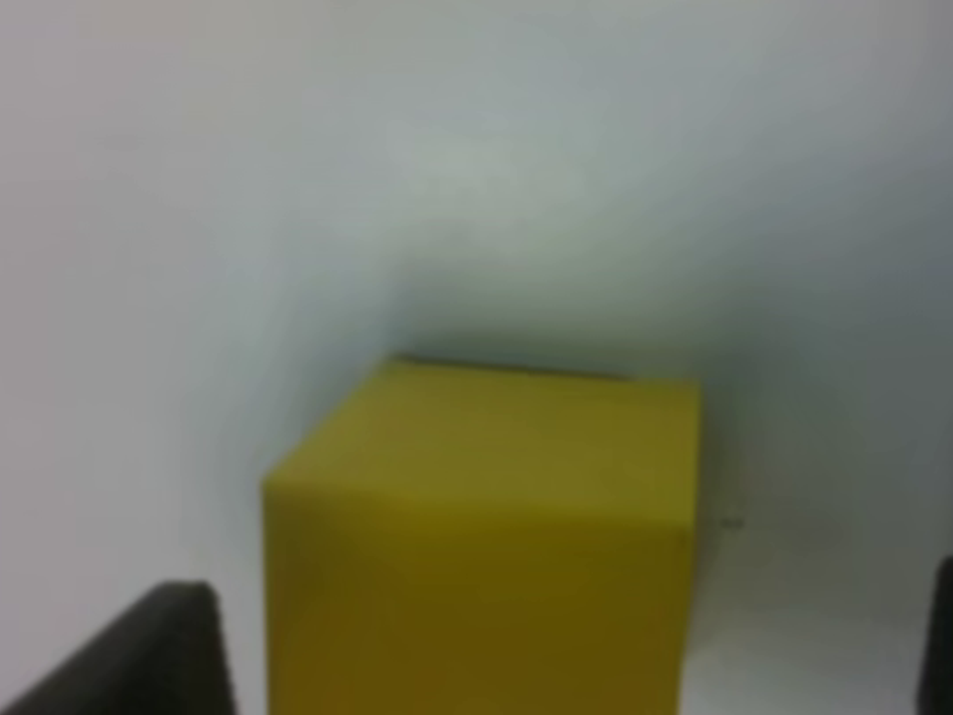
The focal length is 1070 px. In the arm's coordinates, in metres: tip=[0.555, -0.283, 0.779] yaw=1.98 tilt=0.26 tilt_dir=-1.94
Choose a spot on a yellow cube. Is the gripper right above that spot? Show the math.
Yellow cube: at (495, 564)
Where the gripper would land: (553, 618)
Offset right in the picture ~ -0.003 m
Offset up in the picture ~ 0.016 m
Picture right, in the arm's axes = (cos(yaw), sin(yaw)) = (cos(1.98), sin(1.98)) = (-0.398, 0.917)
Picture up, in the arm's axes = (-sin(yaw), cos(yaw)) = (-0.917, -0.398)
Move = offset right * picture right + offset up * picture up = -0.003 * (-0.398, 0.917) + 0.016 * (-0.917, -0.398) = (-0.013, -0.009) m
Target = tip + move = (0.555, -0.283) + (-0.013, -0.009) = (0.542, -0.292) m
Distance to move = sqrt((-0.013)**2 + (-0.009)**2) = 0.016 m
Lined up (within 0.02 m)? 0.016 < 0.02, so yes
